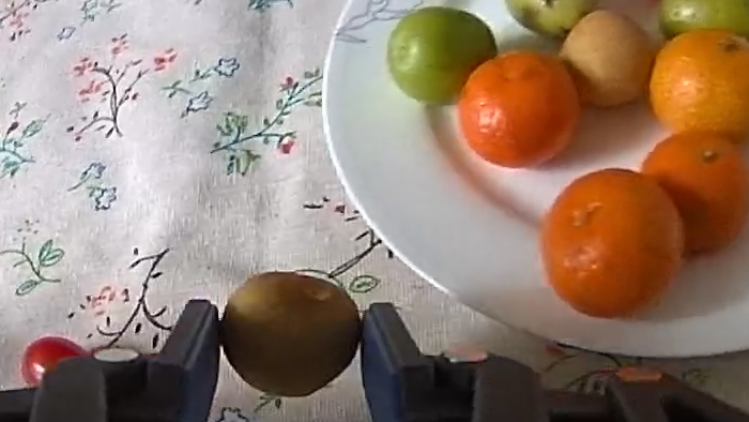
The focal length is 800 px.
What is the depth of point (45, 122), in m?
0.315
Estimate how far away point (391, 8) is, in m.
0.266
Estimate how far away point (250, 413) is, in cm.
19.8
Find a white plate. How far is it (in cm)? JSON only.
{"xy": [381, 151], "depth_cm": 22.7}
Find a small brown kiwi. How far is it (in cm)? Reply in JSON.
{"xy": [289, 331], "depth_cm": 13.2}
